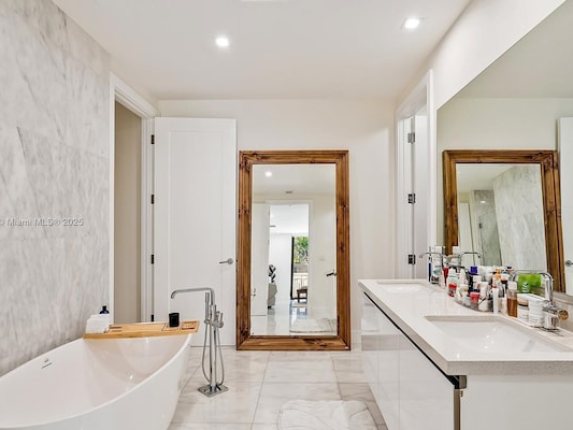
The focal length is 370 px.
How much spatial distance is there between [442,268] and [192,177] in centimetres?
241

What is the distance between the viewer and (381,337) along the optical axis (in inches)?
79.4

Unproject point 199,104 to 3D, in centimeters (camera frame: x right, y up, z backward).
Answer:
(-89, 113, -385)

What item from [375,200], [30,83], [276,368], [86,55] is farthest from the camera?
[375,200]

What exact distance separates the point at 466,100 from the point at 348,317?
2.32 metres

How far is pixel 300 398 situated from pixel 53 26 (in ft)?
9.20

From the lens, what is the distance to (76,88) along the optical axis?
94.7 inches

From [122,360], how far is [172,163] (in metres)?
1.93

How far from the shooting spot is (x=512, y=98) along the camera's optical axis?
67.6 inches

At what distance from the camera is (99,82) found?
2.68 metres

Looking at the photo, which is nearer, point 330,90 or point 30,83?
point 30,83

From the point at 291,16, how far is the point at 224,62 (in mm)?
840

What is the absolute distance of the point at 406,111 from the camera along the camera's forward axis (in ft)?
11.3

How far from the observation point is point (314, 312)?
3754 mm

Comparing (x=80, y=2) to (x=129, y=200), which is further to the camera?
(x=129, y=200)

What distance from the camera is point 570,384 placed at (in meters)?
1.06

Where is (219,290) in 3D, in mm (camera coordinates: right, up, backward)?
(-649, -740, -3611)

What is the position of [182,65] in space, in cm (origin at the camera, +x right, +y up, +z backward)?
(-83, 120, -301)

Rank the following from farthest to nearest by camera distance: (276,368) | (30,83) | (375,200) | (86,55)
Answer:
(375,200) → (276,368) → (86,55) → (30,83)

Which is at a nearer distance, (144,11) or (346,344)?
(144,11)

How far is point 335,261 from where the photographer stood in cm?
374

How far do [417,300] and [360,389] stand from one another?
103 cm

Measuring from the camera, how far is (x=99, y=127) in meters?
2.66
